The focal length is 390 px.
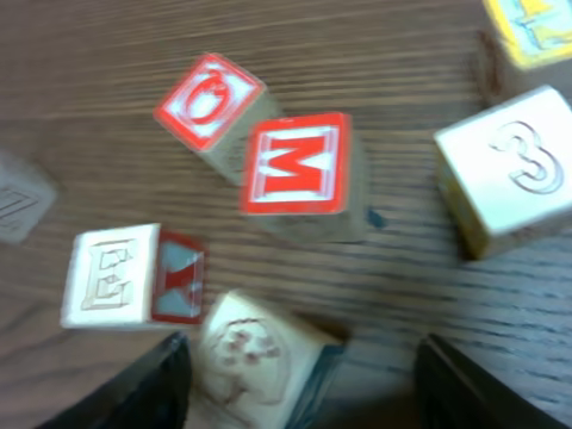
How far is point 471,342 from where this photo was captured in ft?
0.346

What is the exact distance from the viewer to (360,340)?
0.381 ft

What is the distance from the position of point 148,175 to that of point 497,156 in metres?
0.134

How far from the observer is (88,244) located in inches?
4.93

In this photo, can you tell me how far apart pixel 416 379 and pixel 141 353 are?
97mm

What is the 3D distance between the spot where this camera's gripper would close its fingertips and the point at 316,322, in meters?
0.028

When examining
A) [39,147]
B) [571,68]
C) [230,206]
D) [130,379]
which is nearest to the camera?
[130,379]

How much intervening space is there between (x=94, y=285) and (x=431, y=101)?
0.126 m

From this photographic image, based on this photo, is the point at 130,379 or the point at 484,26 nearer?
the point at 130,379

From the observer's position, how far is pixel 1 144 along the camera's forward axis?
0.692ft

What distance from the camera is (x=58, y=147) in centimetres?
19.4

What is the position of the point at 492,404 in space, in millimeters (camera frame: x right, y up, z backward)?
(33, -30, -60)

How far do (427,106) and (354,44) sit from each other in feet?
0.138

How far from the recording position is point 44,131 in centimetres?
20.2

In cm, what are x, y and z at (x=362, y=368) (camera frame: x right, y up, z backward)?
(2.3, -4.6, -11.4)

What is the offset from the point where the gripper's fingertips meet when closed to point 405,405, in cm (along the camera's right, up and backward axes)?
(3.0, -1.9, -1.2)

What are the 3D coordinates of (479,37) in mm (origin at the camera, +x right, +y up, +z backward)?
(61, 56, -118)

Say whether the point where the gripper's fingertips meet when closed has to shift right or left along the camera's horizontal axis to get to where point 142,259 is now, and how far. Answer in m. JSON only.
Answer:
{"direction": "left", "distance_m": 0.046}

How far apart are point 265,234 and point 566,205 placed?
0.090m

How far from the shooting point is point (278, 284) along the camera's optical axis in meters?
0.131

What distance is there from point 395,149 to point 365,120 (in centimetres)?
1.6

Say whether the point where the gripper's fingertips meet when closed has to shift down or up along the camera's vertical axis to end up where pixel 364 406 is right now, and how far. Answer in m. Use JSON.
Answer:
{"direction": "down", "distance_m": 0.021}

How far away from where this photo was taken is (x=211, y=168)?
15.7 cm

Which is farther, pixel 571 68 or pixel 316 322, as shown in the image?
pixel 316 322

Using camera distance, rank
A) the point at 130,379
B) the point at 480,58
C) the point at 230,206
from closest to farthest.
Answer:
the point at 130,379
the point at 480,58
the point at 230,206

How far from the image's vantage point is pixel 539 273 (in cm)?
10.5

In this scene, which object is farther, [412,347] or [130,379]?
[412,347]
